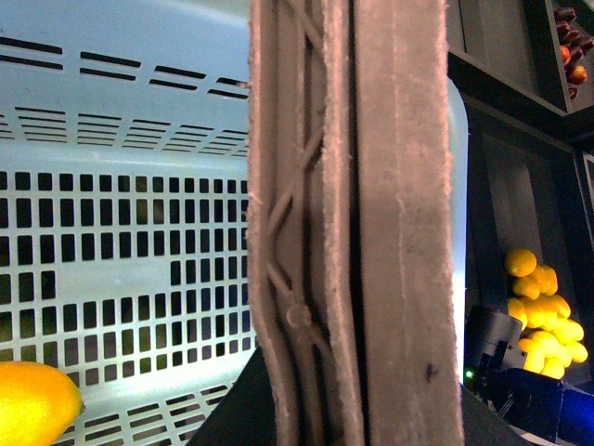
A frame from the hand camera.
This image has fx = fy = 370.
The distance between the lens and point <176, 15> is 13 centimetres.
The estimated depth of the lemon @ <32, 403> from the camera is 22 centimetres.
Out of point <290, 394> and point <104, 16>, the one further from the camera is point <104, 16>.
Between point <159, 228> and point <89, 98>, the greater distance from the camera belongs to point <159, 228>.
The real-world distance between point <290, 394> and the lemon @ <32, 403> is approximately 23 centimetres.
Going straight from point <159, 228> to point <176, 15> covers 21 centimetres.
